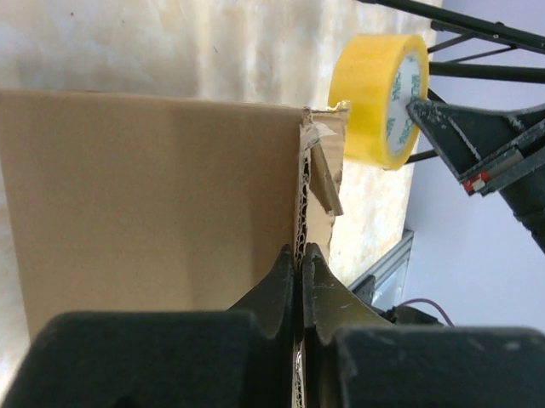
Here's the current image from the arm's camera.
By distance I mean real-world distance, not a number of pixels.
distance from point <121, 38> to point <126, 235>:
138 mm.
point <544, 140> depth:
266 mm.
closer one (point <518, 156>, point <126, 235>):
Point <126, 235>.
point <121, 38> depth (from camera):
232 mm.
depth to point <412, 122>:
314 mm.
